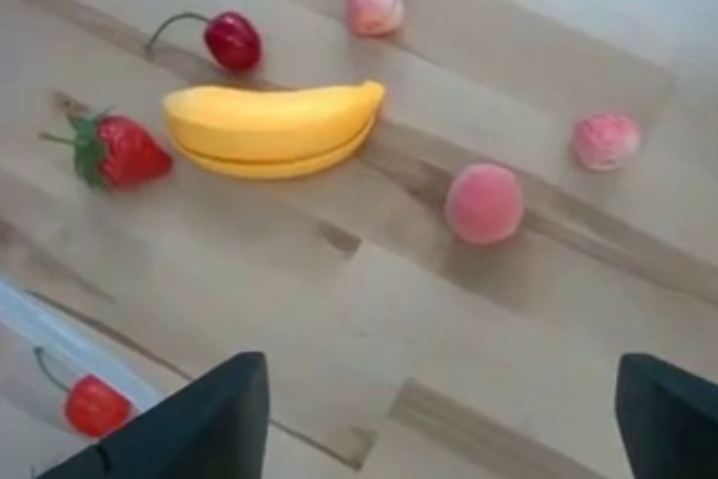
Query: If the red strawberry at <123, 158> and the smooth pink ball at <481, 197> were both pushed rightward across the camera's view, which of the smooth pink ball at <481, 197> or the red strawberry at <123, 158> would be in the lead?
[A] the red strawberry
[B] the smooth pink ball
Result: [B] the smooth pink ball
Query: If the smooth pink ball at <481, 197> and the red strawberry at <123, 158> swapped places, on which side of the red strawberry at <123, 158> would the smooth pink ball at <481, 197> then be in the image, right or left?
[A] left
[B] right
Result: [A] left
